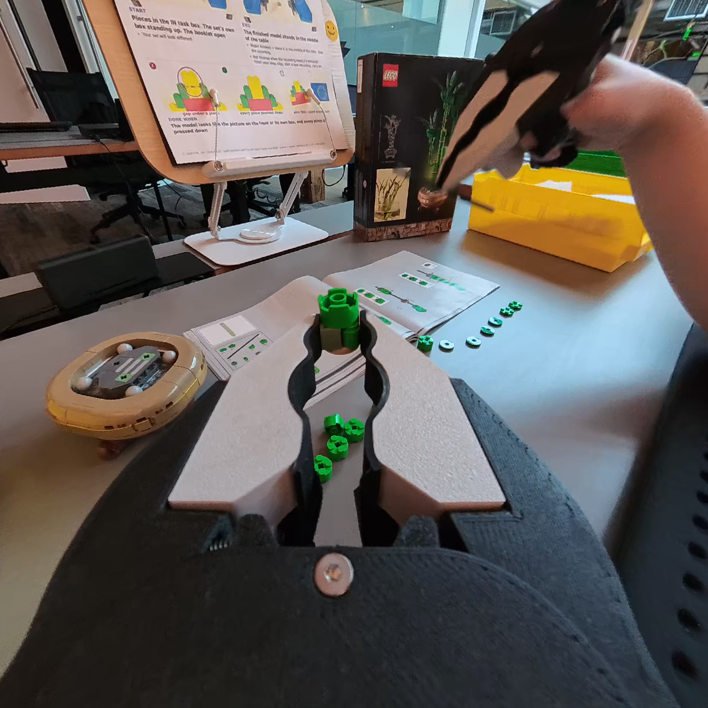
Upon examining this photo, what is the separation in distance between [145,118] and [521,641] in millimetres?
512

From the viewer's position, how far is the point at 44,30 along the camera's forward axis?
271.5cm

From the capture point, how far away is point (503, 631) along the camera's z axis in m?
0.05

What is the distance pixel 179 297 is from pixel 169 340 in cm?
18.5

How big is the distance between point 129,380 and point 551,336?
0.42 m

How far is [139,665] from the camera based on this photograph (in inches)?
1.65

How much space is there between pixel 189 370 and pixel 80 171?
5.082ft

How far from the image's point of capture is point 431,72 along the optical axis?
48.0cm

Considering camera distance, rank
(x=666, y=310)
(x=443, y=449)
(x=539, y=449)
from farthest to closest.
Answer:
(x=666, y=310) → (x=539, y=449) → (x=443, y=449)

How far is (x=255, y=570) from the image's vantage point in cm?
5.1

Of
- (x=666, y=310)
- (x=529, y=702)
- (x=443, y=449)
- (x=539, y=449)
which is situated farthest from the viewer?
(x=666, y=310)

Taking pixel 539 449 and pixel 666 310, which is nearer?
pixel 539 449

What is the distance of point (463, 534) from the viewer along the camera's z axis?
60 millimetres

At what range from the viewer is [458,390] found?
3.63 inches

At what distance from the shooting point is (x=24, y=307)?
1.267 feet

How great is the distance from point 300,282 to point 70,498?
0.996 feet

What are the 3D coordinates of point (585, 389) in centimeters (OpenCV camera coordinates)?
(21.9, 3.2, 32.0)

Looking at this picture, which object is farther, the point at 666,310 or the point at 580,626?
the point at 666,310

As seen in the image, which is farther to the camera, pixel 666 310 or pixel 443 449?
pixel 666 310

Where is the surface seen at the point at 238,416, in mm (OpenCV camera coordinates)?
(-30, 16, 83)

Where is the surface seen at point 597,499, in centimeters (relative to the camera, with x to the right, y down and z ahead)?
(16.7, 9.9, 23.4)

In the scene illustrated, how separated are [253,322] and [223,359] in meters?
0.07

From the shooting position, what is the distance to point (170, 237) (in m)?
2.28
